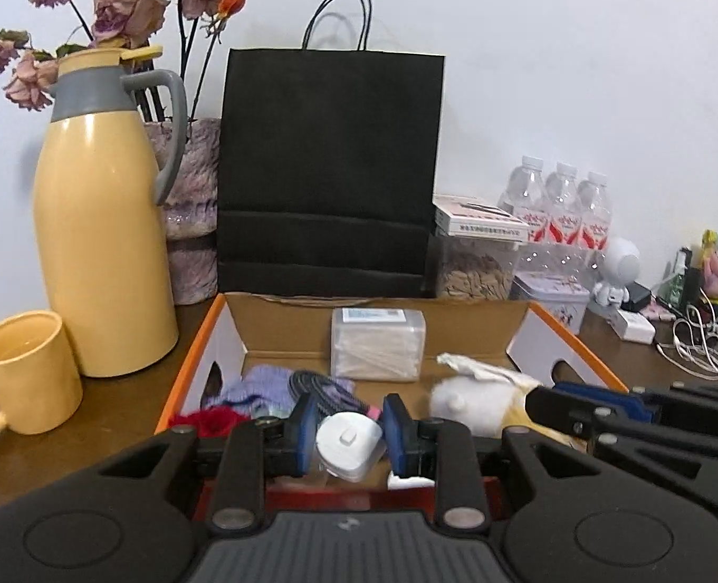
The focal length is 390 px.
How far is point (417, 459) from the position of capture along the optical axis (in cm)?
9.5

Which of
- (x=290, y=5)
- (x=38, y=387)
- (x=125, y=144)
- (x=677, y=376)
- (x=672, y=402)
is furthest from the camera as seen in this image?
(x=290, y=5)

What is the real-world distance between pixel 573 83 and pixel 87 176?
0.647 meters

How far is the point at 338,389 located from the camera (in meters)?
0.261

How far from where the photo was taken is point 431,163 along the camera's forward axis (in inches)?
16.50

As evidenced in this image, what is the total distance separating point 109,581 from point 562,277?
1.958 feet

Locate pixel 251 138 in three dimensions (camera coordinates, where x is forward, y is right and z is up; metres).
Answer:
(0.416, -0.122, 0.177)

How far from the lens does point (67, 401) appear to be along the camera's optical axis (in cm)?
26.3

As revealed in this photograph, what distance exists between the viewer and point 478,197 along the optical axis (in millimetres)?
559

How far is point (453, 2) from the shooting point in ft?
1.445

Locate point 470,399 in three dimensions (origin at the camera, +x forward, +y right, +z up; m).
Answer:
(0.277, 0.084, -0.080)

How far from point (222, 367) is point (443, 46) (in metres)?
0.500

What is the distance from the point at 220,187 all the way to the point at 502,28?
0.460 m

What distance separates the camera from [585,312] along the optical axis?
572 mm

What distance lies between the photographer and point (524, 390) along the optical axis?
27.6 cm

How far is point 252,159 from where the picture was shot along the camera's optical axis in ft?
1.395

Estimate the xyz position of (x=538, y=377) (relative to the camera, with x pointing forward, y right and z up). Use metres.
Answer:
(0.363, 0.184, -0.085)

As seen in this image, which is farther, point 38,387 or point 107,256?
point 107,256

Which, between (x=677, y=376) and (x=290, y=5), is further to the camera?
(x=290, y=5)

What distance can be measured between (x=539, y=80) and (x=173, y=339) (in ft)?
2.003

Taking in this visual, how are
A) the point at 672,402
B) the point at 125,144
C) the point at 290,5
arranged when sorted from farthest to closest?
1. the point at 290,5
2. the point at 125,144
3. the point at 672,402

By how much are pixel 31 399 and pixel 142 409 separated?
0.104 m

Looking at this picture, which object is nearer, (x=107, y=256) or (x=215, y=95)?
(x=107, y=256)
